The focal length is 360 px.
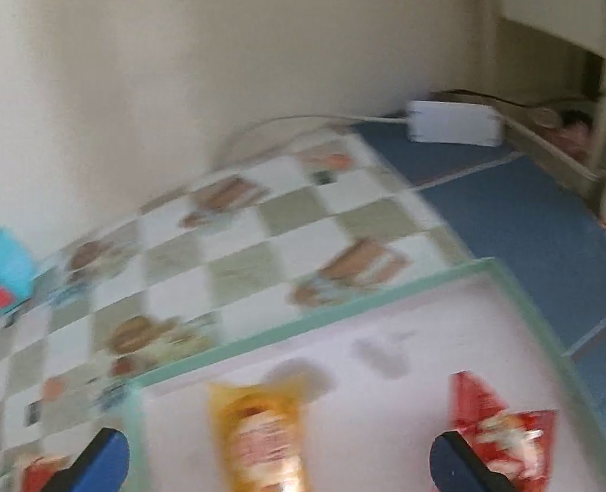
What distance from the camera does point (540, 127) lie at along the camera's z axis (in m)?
0.49

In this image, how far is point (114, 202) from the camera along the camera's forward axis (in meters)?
0.43

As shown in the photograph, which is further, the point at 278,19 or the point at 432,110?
the point at 432,110

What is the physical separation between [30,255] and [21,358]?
0.568 ft

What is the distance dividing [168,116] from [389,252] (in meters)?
0.30

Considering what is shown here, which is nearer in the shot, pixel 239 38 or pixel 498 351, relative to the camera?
pixel 498 351

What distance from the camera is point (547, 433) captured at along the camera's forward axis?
152 millimetres

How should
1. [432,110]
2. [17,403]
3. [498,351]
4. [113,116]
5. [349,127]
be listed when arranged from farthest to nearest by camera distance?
[349,127]
[432,110]
[113,116]
[17,403]
[498,351]

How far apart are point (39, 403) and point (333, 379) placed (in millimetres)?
282

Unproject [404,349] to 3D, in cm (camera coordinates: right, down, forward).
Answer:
(7.3, 7.1, 24.2)

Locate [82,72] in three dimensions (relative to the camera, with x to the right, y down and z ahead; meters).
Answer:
(-0.236, -0.213, 0.324)

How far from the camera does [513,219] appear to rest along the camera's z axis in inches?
12.66

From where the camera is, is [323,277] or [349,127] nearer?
[323,277]

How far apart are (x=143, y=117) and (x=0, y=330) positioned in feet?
1.08

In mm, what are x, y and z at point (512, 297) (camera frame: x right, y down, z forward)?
(156, 30, 237)

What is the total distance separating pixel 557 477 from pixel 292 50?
1.598ft

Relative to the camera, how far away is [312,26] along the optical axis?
1.289 feet

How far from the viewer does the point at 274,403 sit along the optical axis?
18.9cm

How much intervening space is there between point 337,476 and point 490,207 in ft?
0.95

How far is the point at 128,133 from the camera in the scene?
39.1 centimetres

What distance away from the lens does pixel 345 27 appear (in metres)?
0.41

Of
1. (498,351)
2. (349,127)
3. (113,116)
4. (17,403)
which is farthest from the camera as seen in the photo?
(349,127)

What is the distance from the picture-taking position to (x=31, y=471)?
16.4cm
